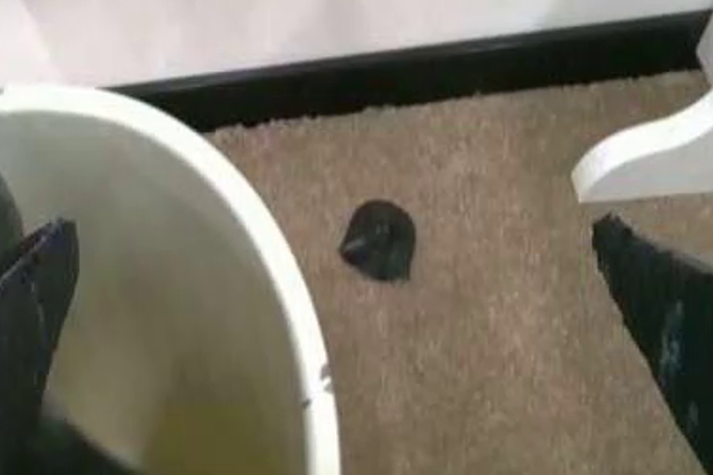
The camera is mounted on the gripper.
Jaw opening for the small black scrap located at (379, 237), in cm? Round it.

approx. 6 cm

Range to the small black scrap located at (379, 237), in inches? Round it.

approx. 22 in

